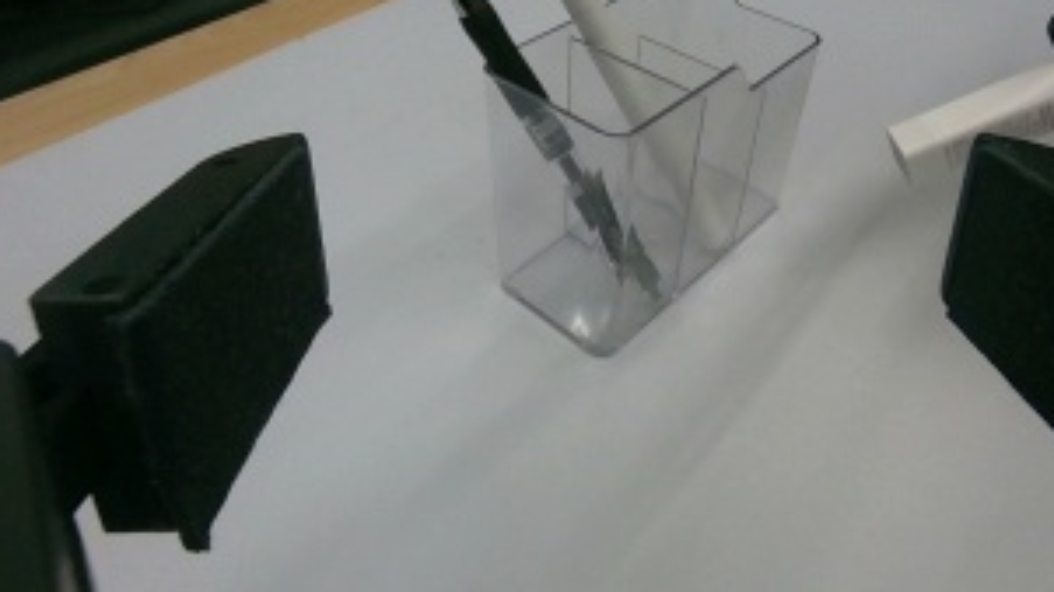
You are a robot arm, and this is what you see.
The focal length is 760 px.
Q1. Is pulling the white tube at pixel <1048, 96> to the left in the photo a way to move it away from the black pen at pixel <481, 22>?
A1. No.

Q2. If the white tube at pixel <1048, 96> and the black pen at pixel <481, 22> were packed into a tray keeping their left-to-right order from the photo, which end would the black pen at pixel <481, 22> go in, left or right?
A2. Left.

